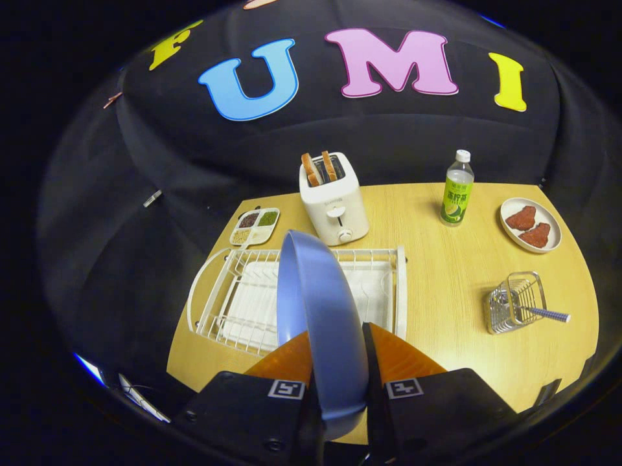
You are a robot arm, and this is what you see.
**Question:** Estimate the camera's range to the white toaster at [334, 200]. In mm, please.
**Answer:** About 397 millimetres.

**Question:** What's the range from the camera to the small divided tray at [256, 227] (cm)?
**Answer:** The small divided tray at [256, 227] sits about 61.8 centimetres away.

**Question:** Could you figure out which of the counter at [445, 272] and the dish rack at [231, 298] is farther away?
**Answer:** I think the dish rack.

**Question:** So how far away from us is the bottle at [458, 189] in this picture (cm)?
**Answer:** Somewhere near 34.9 centimetres.

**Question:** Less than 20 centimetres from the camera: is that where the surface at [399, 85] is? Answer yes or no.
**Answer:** No.

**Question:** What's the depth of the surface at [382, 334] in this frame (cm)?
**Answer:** I'd say 11.1 centimetres.

